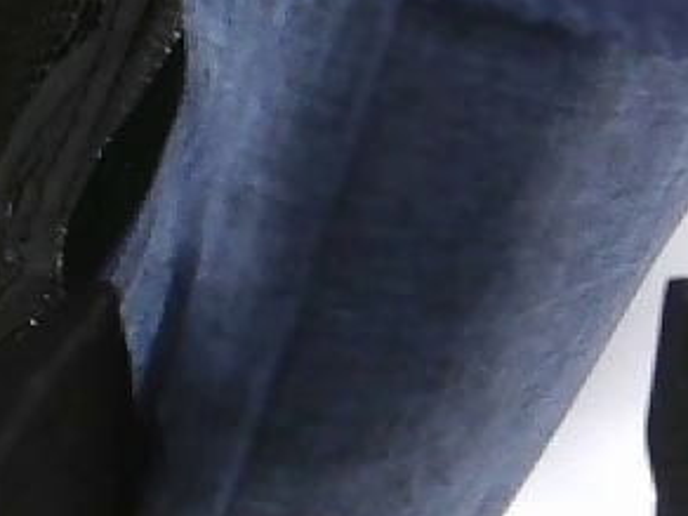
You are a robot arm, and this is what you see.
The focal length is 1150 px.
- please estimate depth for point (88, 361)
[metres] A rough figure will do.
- approx. 0.11m
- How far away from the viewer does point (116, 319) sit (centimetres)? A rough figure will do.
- approx. 11cm
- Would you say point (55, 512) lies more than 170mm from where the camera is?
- no
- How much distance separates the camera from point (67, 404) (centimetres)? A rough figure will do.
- approx. 10cm
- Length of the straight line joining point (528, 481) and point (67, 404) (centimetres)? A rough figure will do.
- approx. 21cm
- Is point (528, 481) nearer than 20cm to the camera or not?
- no
